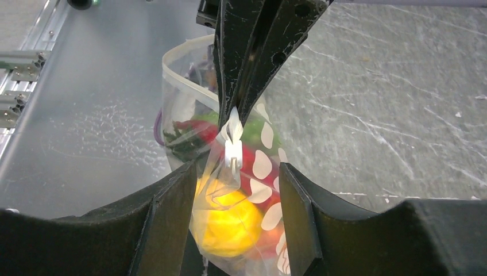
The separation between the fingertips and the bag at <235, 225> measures 0.101 m.
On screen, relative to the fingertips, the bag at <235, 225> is lower.
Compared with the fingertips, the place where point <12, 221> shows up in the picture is lower.
